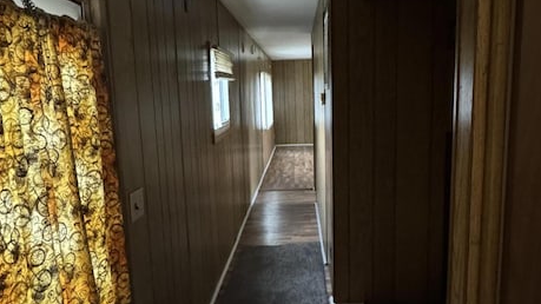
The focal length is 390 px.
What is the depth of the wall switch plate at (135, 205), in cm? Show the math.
Edges: (136, 189), (137, 220)
Actual span ≈ 13.1 cm
Apparent span = √((137 - 136)² + (220 - 189)²) = 31 px
Distance from the camera = focal length × actual span / apparent span = 390 × 13.1 / 31 = 164.8 cm
